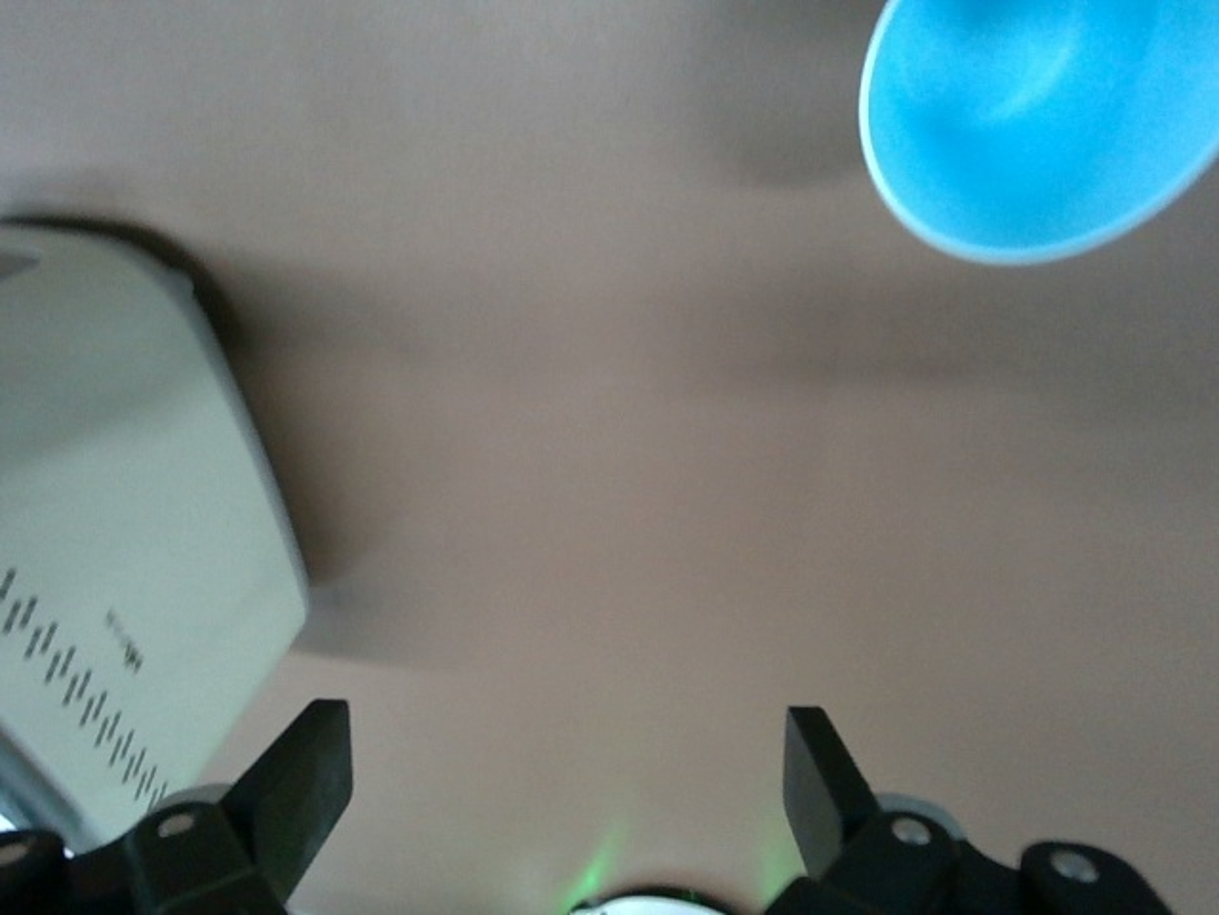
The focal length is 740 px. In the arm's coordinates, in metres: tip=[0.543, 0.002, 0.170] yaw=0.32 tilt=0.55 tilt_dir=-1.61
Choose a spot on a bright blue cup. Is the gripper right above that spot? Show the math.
Bright blue cup: pixel (1031, 128)
Where the gripper would land: (677, 376)
Error right in the image ~ 0.107 m
Error up in the image ~ 0.100 m
Image right, in the arm's axes = (cos(yaw), sin(yaw)) = (cos(0.32), sin(0.32)) = (0.949, 0.315)
Image up, in the arm's axes = (-sin(yaw), cos(yaw)) = (-0.315, 0.949)
Move = error right * image right + error up * image up = 0.107 * (0.949, 0.315) + 0.100 * (-0.315, 0.949) = (0.070, 0.129) m
New position = tip + move = (0.543, 0.002) + (0.070, 0.129) = (0.613, 0.131) m
Length of the move = sqrt(0.070**2 + 0.129**2) = 0.147 m
Lined up (within 0.02 m)? 0.147 >= 0.02, so no
